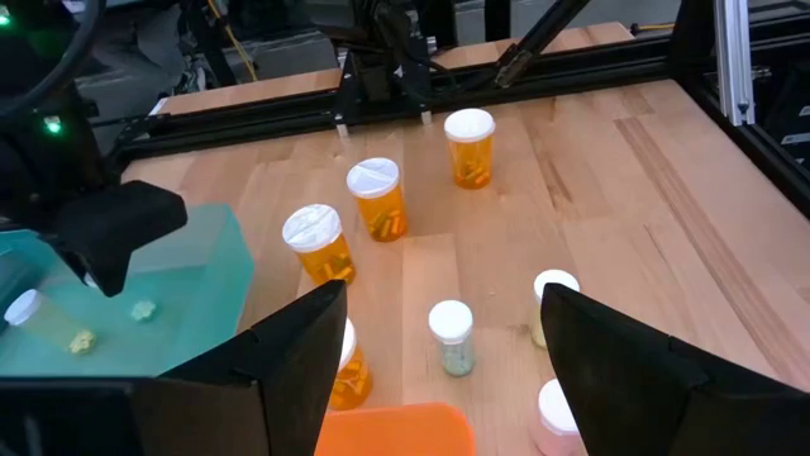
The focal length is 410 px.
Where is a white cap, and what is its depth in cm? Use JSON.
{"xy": [471, 122], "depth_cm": 38.0}
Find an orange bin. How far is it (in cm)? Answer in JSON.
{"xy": [423, 430], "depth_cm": 22.2}
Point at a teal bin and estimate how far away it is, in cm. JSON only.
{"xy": [190, 274], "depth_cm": 40.1}
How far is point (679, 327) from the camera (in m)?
0.285
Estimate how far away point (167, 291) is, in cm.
39.0
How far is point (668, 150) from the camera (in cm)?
40.6
